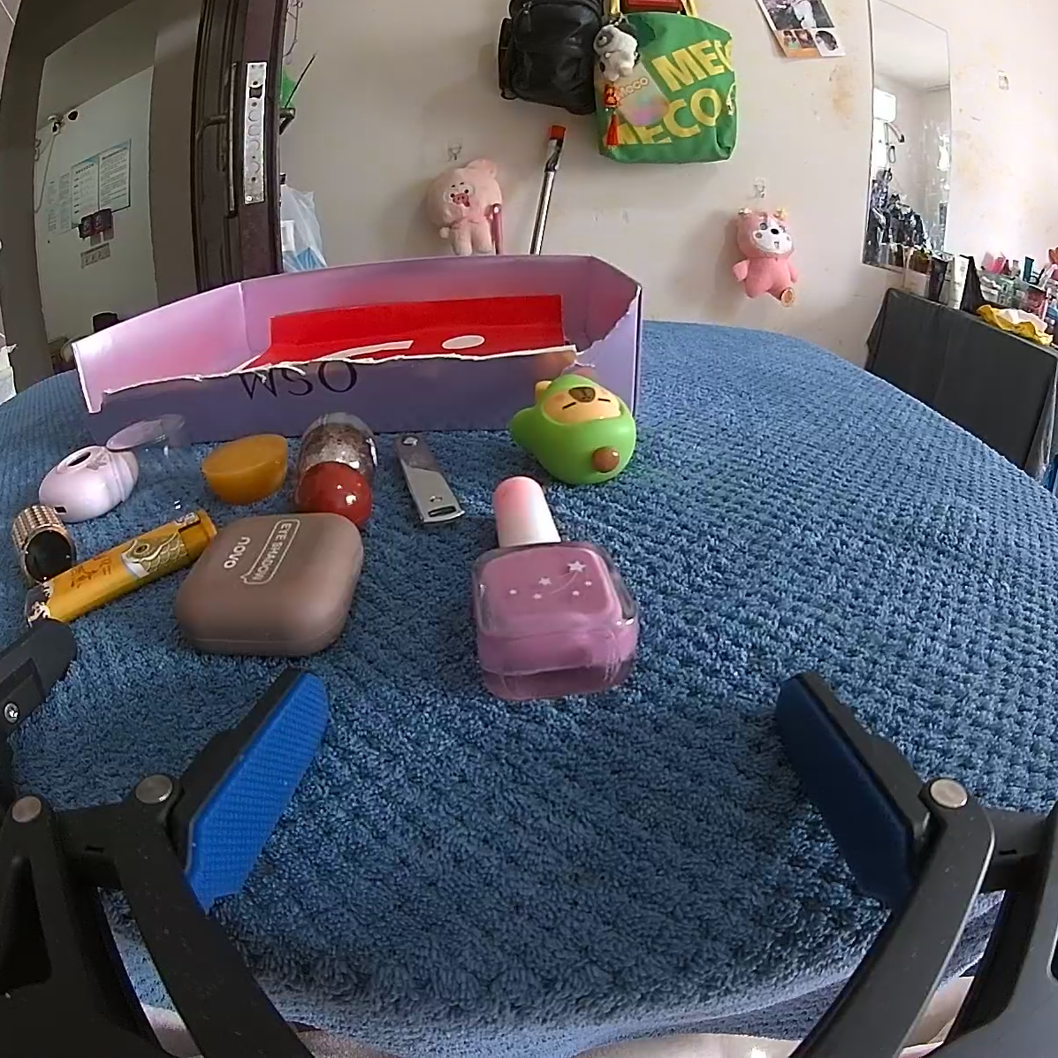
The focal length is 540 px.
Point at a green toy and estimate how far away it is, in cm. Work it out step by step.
Pixel: (577, 431)
Endpoints: (535, 400), (627, 467)
Span in the image = √((627 - 535)² + (467 - 400)²) = 114 px
True span ≈ 4.3 cm
Depth = focal length · true span / span in the image = 540 · 4.3 / 114 = 20.4 cm
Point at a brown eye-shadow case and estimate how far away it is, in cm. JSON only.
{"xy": [270, 585], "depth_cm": 11.8}
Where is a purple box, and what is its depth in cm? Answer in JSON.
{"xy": [391, 403], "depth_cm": 23.3}
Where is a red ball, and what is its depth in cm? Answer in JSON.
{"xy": [334, 488], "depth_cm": 15.9}
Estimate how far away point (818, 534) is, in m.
0.173
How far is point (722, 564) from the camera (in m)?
0.158
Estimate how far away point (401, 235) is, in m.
1.190
